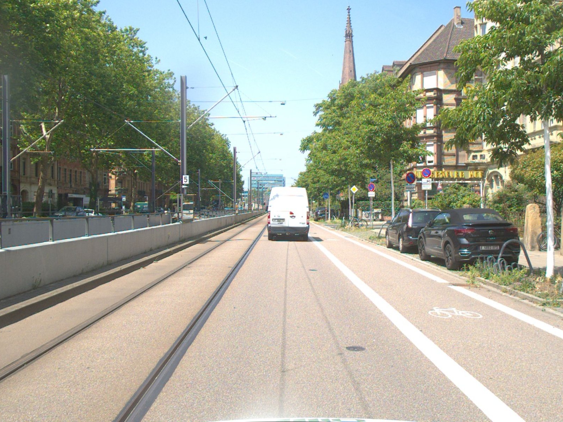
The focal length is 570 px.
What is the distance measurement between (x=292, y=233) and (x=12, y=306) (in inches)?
745

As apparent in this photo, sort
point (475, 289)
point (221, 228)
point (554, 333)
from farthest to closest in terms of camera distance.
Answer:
point (221, 228) → point (475, 289) → point (554, 333)

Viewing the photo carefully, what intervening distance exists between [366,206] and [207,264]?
4601 centimetres

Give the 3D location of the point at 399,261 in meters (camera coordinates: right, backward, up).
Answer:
(3.57, -17.22, -1.46)

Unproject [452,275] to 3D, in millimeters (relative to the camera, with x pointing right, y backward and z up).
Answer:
(4165, -13805, -1500)

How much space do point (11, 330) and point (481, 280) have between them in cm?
928

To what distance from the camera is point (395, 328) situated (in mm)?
7508

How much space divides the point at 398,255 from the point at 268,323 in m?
12.3

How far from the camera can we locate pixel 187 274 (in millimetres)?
13415

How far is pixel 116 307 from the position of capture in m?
8.99

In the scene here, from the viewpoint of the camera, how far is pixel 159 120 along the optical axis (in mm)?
76642

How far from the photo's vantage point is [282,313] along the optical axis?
332 inches

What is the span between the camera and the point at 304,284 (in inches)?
463

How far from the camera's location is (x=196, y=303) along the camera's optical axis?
9.30 meters

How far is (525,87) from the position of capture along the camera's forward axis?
11.1 m

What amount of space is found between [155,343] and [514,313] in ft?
18.0

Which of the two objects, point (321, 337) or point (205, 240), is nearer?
point (321, 337)

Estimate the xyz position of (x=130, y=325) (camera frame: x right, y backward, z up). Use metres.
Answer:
(-2.01, -7.57, -1.44)

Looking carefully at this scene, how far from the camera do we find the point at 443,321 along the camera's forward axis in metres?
8.05

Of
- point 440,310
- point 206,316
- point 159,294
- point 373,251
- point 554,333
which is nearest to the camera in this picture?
point 554,333

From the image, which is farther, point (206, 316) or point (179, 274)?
point (179, 274)

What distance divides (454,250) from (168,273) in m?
7.21

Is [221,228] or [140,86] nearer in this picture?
[221,228]
